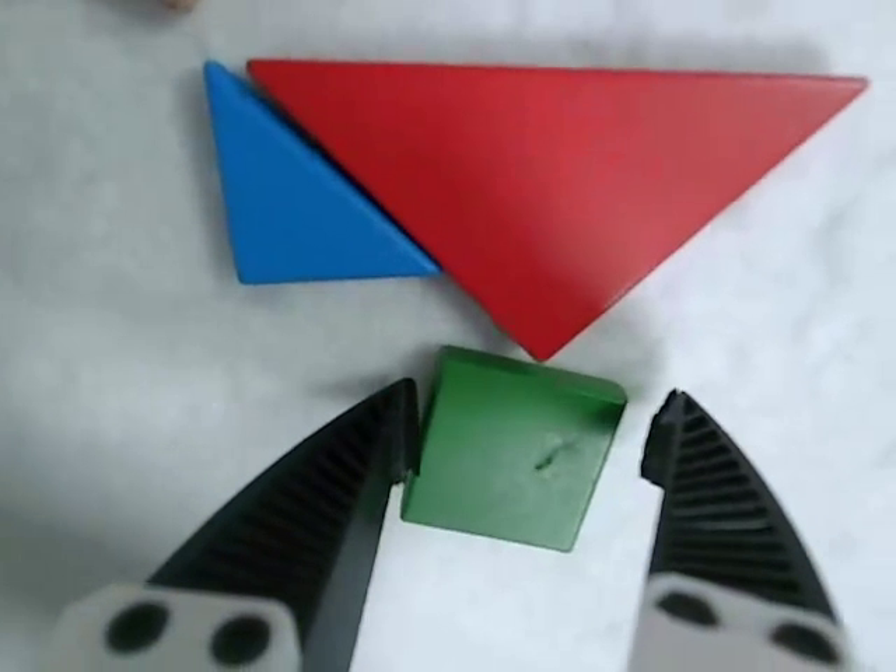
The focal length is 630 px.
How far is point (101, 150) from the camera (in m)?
0.110
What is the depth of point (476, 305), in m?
0.120
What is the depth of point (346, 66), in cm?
9.7
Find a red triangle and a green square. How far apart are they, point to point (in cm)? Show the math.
Red triangle: at (560, 184), depth ≈ 10.4 cm
Green square: at (511, 469), depth ≈ 12.0 cm
Gap across the image ≈ 5.1 cm
Depth gap = 12.0 - 10.4 = 1.6 cm
Distance = √(gap across the image² + depth gap²) = √(5.1² + 1.6²) = 5.3 cm
